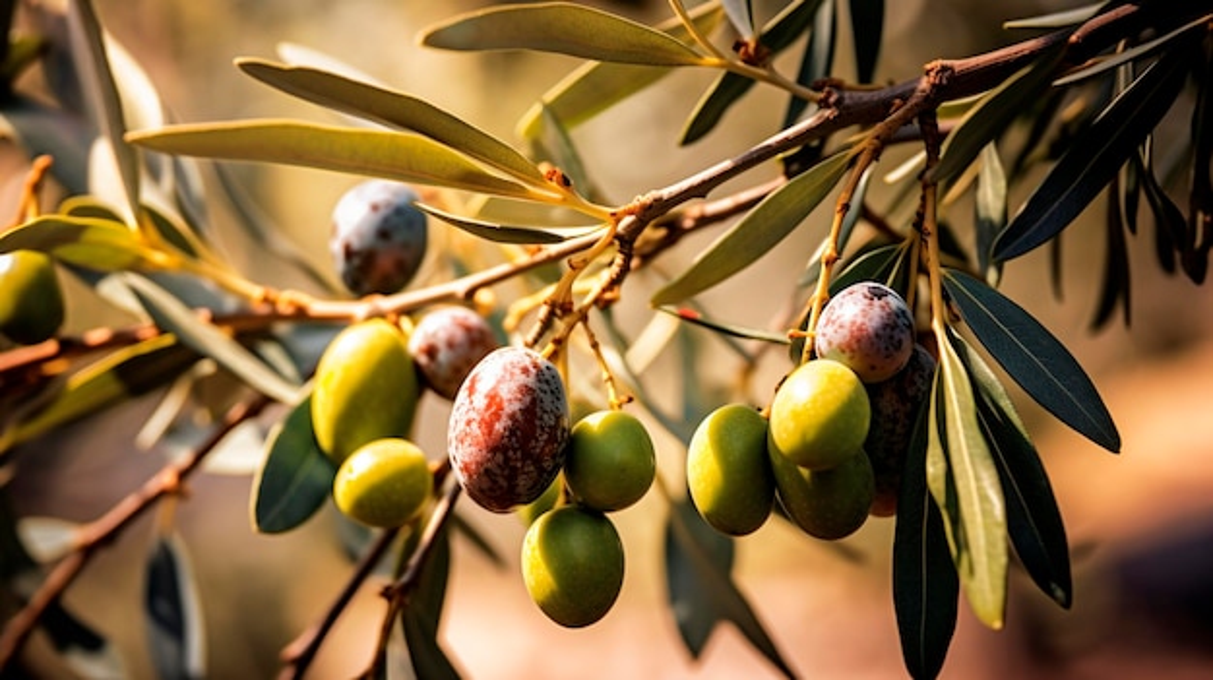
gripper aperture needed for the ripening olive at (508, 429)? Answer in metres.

About 0.016 m.

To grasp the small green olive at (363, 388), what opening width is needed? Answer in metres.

About 0.017 m.

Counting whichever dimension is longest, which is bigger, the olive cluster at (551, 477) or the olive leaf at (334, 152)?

The olive leaf.

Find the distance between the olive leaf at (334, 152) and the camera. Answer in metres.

About 0.239 m.

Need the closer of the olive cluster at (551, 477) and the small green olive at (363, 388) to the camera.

The olive cluster.

